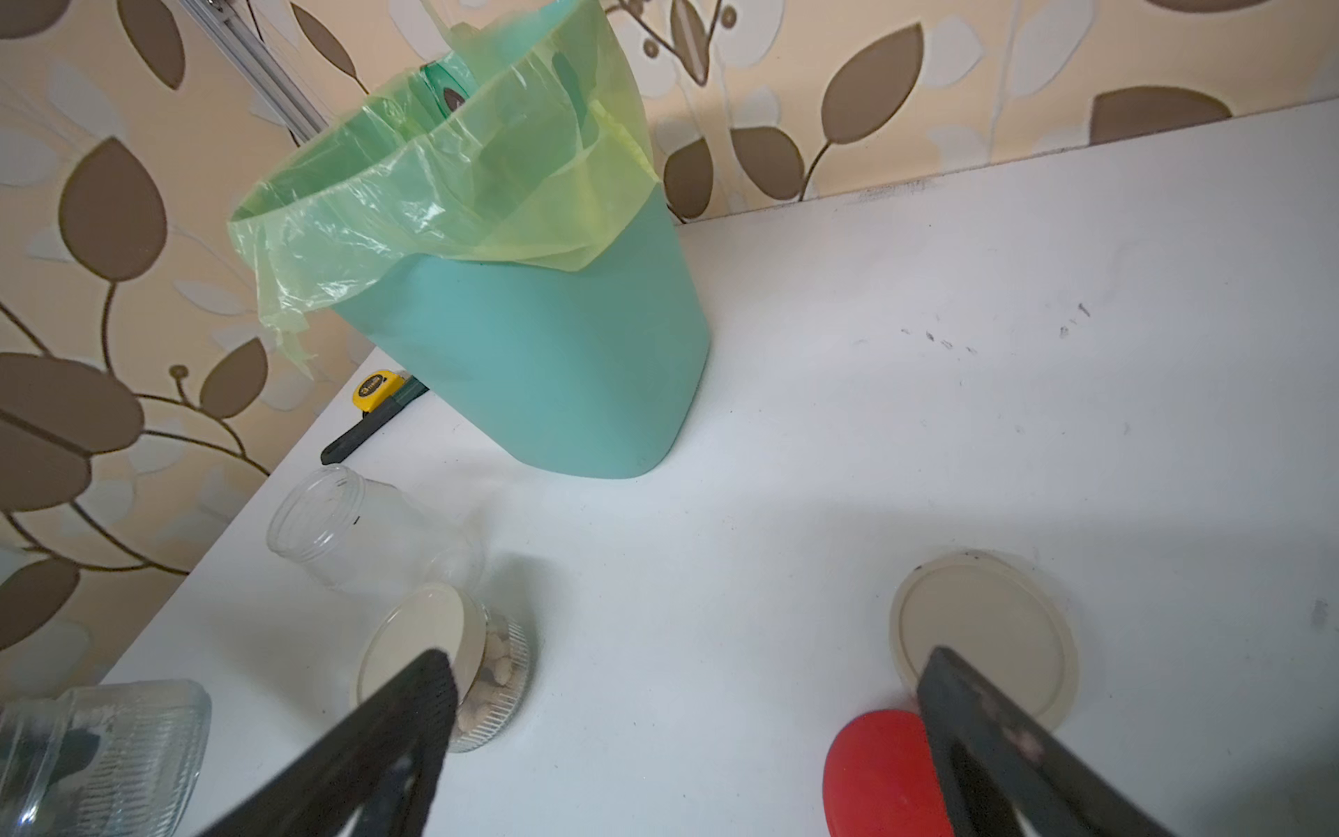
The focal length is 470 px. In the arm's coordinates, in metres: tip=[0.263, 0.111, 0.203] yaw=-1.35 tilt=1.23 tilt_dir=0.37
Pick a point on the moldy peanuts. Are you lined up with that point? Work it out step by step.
Moldy peanuts: at (496, 670)
Going straight down, the gripper lands at: (820, 784)
Gap right in the image ≈ -0.191 m
Gap up in the image ≈ 0.057 m
Image right, in the arm's axes = (cos(yaw), sin(yaw)) = (cos(-1.35), sin(-1.35)) = (0.219, -0.976)
Image up, in the arm's axes = (-sin(yaw), cos(yaw)) = (0.976, 0.219)
Move = gap right × image right + gap up × image up = -0.191 × (0.219, -0.976) + 0.057 × (0.976, 0.219) = (0.014, 0.199) m
Goal = tip + move = (0.263, 0.111) + (0.014, 0.199) = (0.277, 0.310) m
Distance to move = √(0.014² + 0.199²) = 0.199 m
Lined up (within 0.02 m)? 0.199 ≥ 0.02, so no
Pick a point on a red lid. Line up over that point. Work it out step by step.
Red lid: at (877, 775)
Going straight down, the gripper lands at: (820, 784)
Gap right in the image ≈ 0.025 m
Gap up in the image ≈ 0.002 m
Image right, in the arm's axes = (cos(yaw), sin(yaw)) = (cos(-1.35), sin(-1.35)) = (0.219, -0.976)
Image up, in the arm's axes = (-sin(yaw), cos(yaw)) = (0.976, 0.219)
Move = gap right × image right + gap up × image up = 0.025 × (0.219, -0.976) + 0.002 × (0.976, 0.219) = (0.007, -0.024) m
Goal = tip + move = (0.263, 0.111) + (0.007, -0.024) = (0.270, 0.087) m
Distance to move = √(0.007² + (-0.024)²) = 0.025 m
Lined up before the move (within 0.02 m)? 0.025 ≥ 0.02, so no
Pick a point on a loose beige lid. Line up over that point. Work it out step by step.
Loose beige lid: at (985, 637)
Going straight down, the gripper lands at: (820, 784)
Gap right in the image ≈ 0.089 m
Gap up in the image ≈ 0.054 m
Image right, in the arm's axes = (cos(yaw), sin(yaw)) = (cos(-1.35), sin(-1.35)) = (0.219, -0.976)
Image up, in the arm's axes = (-sin(yaw), cos(yaw)) = (0.976, 0.219)
Move = gap right × image right + gap up × image up = 0.089 × (0.219, -0.976) + 0.054 × (0.976, 0.219) = (0.072, -0.075) m
Goal = tip + move = (0.263, 0.111) + (0.072, -0.075) = (0.335, 0.036) m
Distance to move = √(0.072² + (-0.075)²) = 0.104 m
Lined up before the move (within 0.02 m)? 0.104 ≥ 0.02, so no
